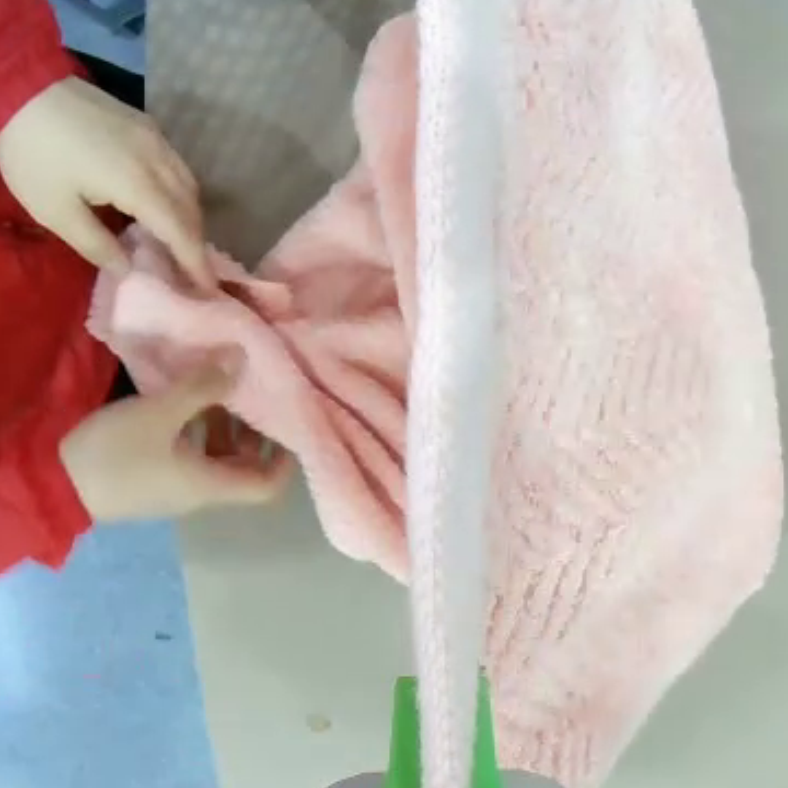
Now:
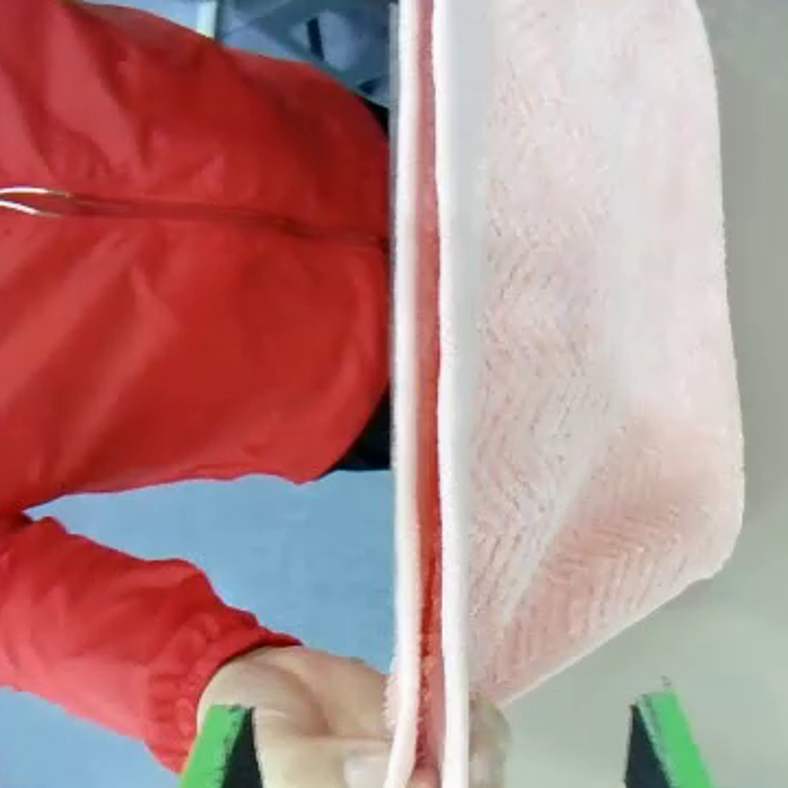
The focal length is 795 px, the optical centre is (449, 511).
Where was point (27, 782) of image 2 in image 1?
out of view
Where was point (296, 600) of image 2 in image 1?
[96, 582]
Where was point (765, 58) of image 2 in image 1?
out of view
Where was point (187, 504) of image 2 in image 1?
out of view
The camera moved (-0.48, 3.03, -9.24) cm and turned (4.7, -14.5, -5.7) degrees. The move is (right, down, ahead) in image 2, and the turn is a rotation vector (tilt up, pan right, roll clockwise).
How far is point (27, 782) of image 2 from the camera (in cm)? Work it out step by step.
Same point in image 1: out of view, so can't triangulate
Depth by eye ≈ 289.0 cm
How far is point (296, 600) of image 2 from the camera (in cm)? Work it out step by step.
Same point in image 1: (96, 582)
Lens distortion: too large to triangulate
Depth by eye ≈ 194.3 cm
